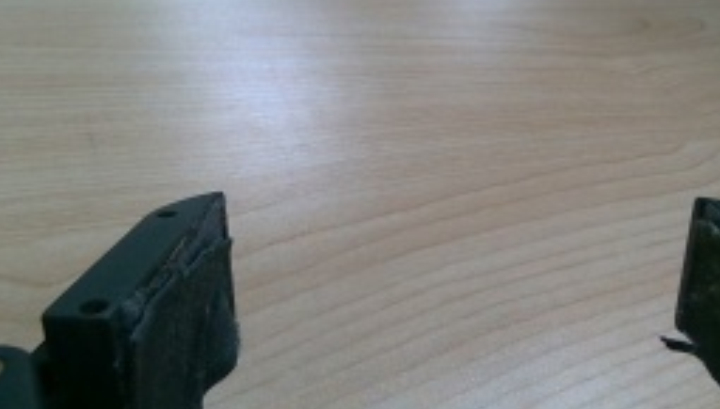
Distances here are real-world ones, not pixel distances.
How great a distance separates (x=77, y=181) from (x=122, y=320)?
11.7 cm

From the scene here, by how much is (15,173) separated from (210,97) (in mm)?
63

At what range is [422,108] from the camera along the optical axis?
0.720ft

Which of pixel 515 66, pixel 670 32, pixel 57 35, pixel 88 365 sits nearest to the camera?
pixel 88 365

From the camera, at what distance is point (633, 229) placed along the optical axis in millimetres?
188

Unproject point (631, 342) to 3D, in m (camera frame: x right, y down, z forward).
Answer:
(0.070, 0.036, 0.154)

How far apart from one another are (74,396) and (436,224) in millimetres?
121

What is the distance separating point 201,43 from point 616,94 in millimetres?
167

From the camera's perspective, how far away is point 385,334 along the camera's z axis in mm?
146

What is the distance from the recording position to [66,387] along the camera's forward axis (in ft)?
0.227

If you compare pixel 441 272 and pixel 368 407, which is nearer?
pixel 368 407

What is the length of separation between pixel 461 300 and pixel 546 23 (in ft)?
0.600

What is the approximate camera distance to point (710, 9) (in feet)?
1.126

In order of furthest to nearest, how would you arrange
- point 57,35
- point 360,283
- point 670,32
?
point 670,32 > point 57,35 > point 360,283

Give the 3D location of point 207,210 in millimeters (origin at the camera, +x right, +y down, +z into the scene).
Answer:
(-22, 1, 92)

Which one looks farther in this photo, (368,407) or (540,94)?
(540,94)

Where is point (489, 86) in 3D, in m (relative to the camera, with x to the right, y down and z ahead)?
(0.051, -0.046, 0.238)

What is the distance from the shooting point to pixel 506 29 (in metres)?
0.278

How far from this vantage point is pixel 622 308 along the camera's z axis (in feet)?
0.531

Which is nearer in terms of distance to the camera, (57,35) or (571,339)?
(571,339)

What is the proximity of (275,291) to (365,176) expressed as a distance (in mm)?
52

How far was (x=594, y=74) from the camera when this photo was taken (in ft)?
0.851

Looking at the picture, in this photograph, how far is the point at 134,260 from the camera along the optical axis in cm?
7.8
